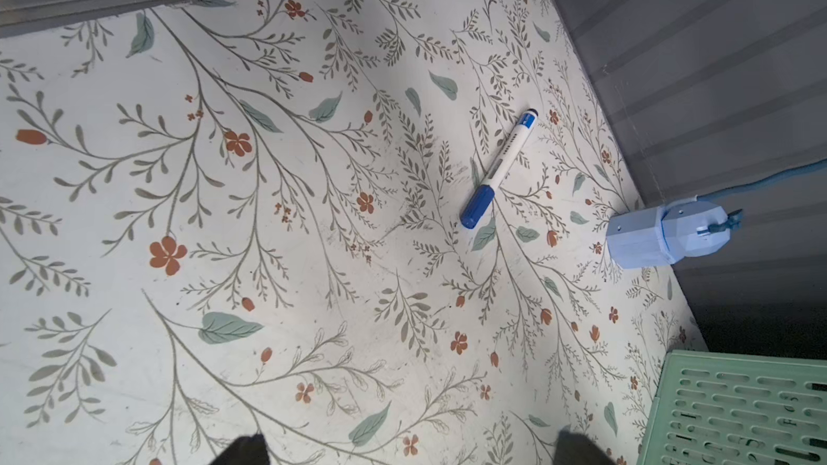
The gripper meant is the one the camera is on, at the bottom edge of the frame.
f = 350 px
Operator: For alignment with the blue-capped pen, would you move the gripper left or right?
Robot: Right
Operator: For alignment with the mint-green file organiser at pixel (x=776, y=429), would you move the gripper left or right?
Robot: Right
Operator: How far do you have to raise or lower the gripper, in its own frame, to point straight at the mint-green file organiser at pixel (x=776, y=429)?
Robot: Down by 0.185 meters
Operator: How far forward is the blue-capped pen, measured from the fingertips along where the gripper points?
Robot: 0.247 meters
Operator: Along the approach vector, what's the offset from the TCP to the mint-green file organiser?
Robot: 0.151 meters
